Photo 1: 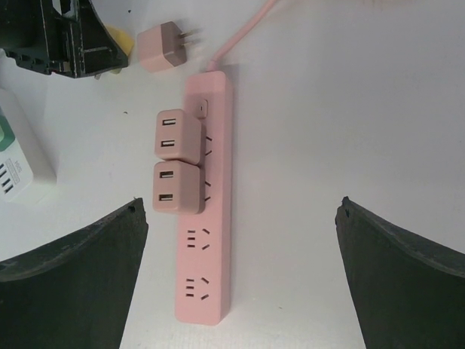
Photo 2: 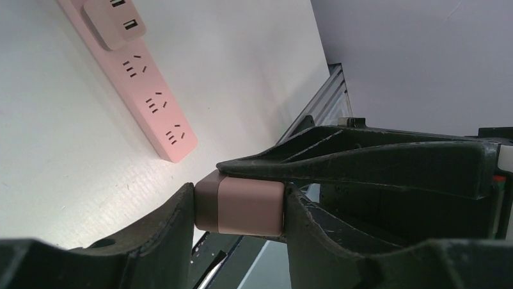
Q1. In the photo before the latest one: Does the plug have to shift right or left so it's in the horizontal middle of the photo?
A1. right

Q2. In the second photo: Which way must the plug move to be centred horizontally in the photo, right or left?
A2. right

